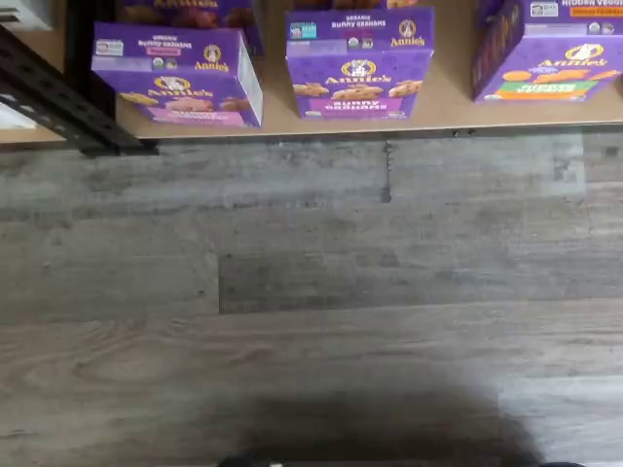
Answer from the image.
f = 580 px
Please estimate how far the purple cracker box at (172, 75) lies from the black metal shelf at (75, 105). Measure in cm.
13.1
